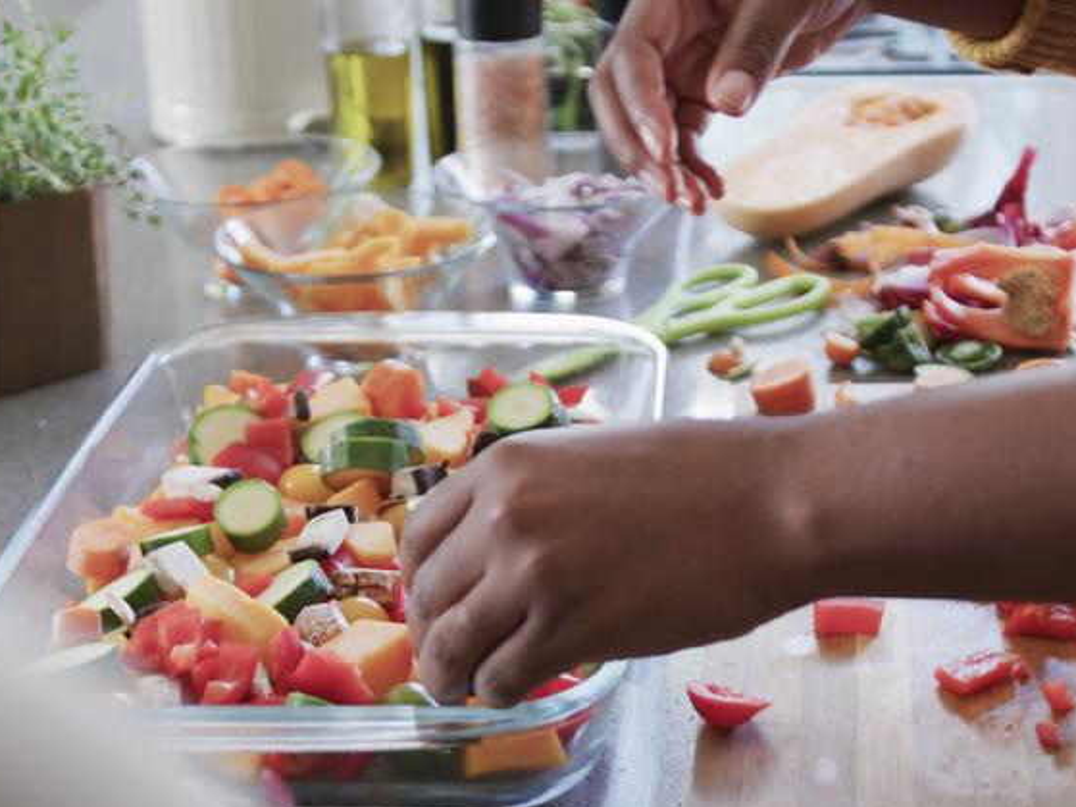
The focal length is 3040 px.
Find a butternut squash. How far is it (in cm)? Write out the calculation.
Position in the image: (844, 156)
Edges: (718, 210), (973, 101)
Size in pixels = sqrt((973 - 718)**2 + (210 - 101)**2) = 277 px
Real size ~ 14.1 cm
Depth = focal length * real size / size in pixels = 3040 * 14.1 / 277 = 154.7 cm
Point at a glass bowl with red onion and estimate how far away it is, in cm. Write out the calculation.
Position in the image: (559, 216)
Edges: (434, 168), (632, 243)
Size in pixels = sqrt((632 - 434)**2 + (243 - 168)**2) = 212 px
Real size ~ 9.9 cm
Depth = focal length * real size / size in pixels = 3040 * 9.9 / 212 = 142.0 cm
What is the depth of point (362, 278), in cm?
136.3
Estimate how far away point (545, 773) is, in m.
1.044
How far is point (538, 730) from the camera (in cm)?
102.3
